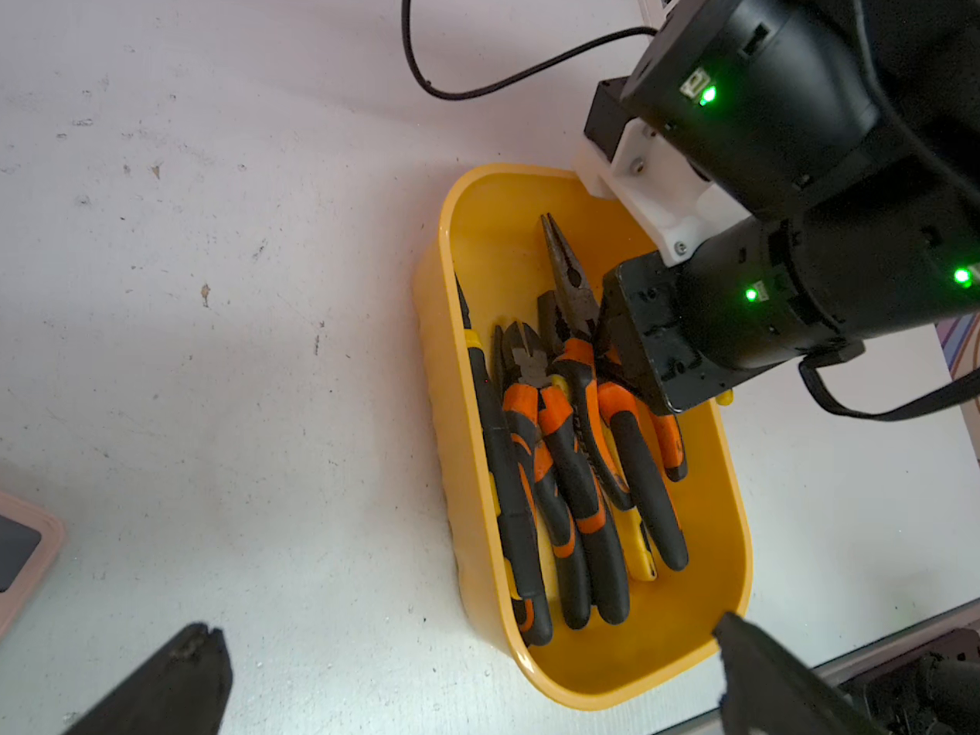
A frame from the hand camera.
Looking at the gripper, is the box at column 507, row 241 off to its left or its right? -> Right
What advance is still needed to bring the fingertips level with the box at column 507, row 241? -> Around 26.5 centimeters
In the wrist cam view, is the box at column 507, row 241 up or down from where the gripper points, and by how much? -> 0.2 centimeters up
